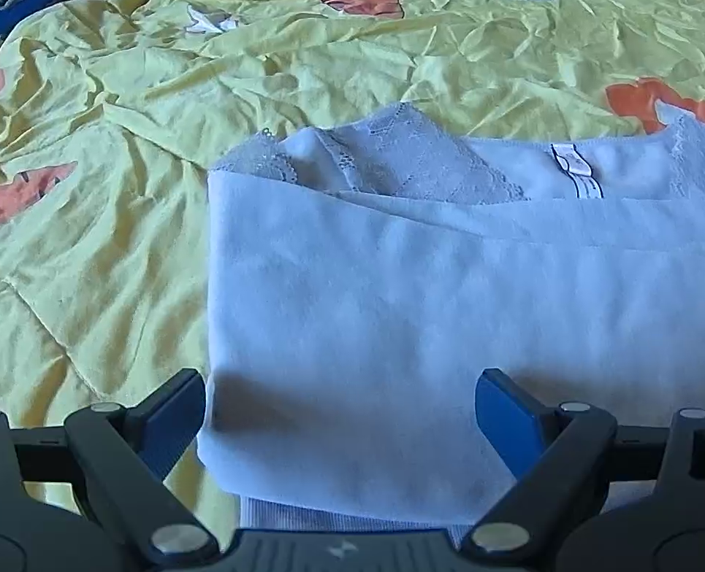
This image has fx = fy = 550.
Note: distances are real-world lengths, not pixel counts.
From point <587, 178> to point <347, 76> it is 18.1cm.
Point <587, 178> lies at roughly 25.0cm from the camera.
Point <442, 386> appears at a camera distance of 17.0cm.
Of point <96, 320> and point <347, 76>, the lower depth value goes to point <96, 320>.
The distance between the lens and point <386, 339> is 18.0cm.
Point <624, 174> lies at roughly 25.6cm from the camera.
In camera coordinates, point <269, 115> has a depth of 30.6cm.
